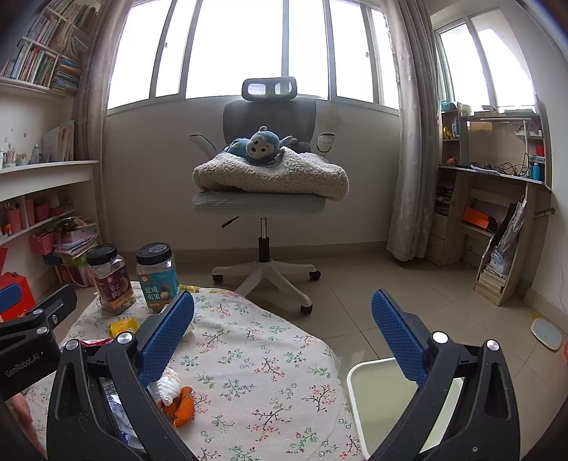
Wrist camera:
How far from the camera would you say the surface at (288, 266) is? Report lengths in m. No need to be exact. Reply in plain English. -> The z-distance from the camera to the surface at (288, 266) is 1.11 meters.
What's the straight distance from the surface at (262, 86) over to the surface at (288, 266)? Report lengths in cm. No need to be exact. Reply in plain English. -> Between the surface at (262, 86) and the surface at (288, 266), the distance is 103 centimeters.
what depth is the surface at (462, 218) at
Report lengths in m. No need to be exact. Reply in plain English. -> The camera sees the surface at (462, 218) at a depth of 1.23 meters.
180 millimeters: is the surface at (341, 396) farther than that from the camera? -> Yes
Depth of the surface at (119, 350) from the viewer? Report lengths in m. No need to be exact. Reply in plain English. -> Along the camera's viewing axis, the surface at (119, 350) is 0.05 meters out.
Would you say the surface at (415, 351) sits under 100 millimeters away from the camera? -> Yes
